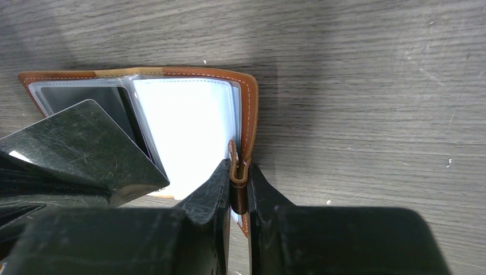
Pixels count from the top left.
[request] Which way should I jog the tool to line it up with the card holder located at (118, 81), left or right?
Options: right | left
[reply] left
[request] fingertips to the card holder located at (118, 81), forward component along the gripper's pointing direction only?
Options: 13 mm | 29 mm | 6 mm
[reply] 29 mm
